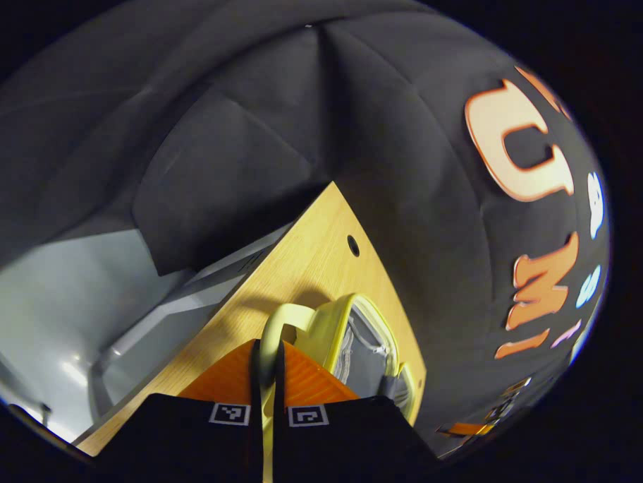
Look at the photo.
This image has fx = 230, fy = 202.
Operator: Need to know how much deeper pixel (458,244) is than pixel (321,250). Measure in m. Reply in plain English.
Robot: The distance from the camera to pixel (458,244) minus the distance to pixel (321,250) comes out to 0.197 m.
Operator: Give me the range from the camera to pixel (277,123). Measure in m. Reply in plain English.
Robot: Looking through the camera, pixel (277,123) is about 0.514 m away.
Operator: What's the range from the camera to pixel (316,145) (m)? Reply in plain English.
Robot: In this image, the depth of pixel (316,145) is roughly 0.553 m.
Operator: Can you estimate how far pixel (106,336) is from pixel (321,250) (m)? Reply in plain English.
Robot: Pixel (321,250) and pixel (106,336) are 0.969 m apart.
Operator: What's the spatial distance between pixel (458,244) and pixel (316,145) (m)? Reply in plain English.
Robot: A string stretched from pixel (458,244) to pixel (316,145) would measure 0.510 m.
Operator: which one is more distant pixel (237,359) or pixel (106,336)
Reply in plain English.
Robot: Of pixel (237,359) and pixel (106,336), the one farther from the camera is pixel (106,336).
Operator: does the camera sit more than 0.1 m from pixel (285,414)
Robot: no
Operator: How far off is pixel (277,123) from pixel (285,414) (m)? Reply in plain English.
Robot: Going straight from pixel (285,414) to pixel (277,123) covers 0.632 m.
